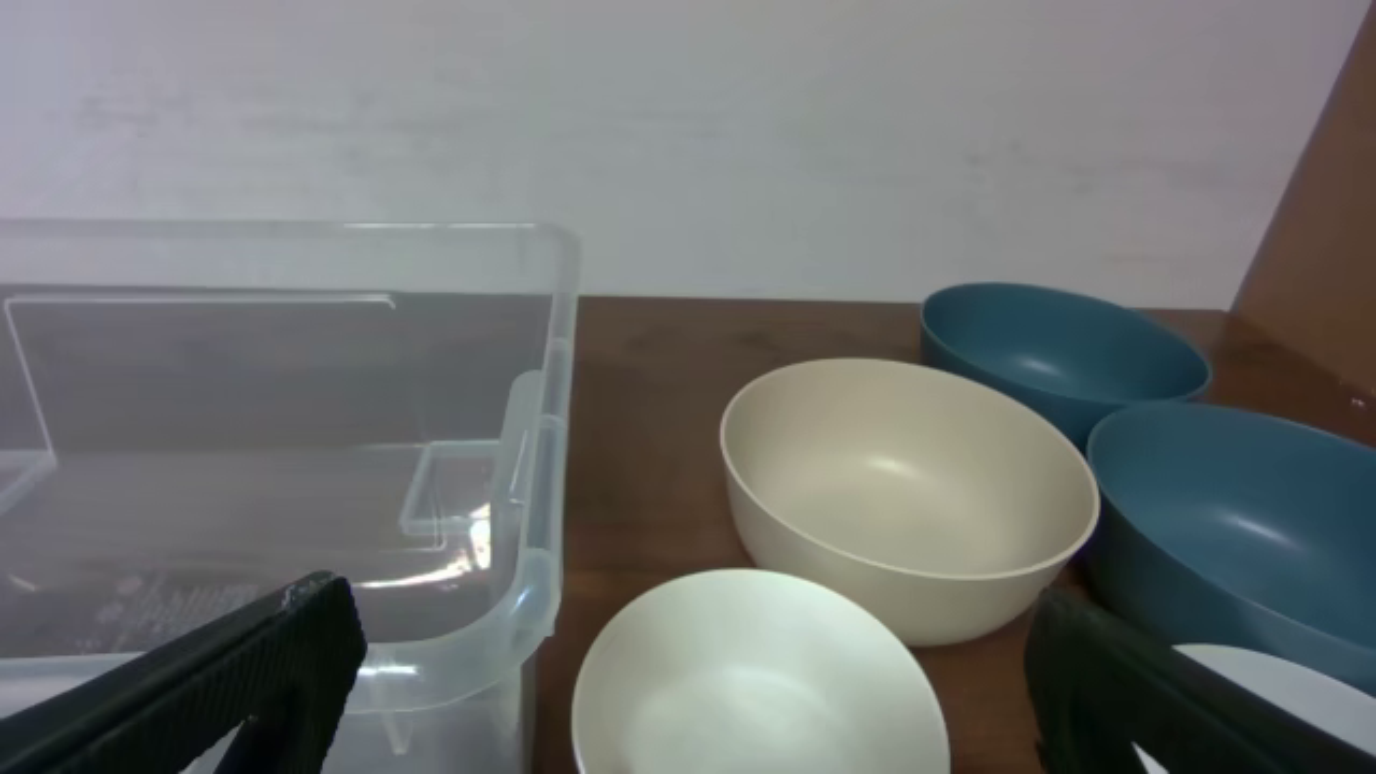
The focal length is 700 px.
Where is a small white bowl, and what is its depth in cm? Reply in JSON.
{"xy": [747, 676], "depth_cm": 27.3}
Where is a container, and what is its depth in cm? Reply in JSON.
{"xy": [284, 396], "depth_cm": 38.0}
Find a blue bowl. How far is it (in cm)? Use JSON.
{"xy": [1058, 347], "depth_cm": 50.2}
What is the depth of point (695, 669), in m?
0.27
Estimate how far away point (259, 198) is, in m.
0.55
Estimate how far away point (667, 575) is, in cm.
33.4
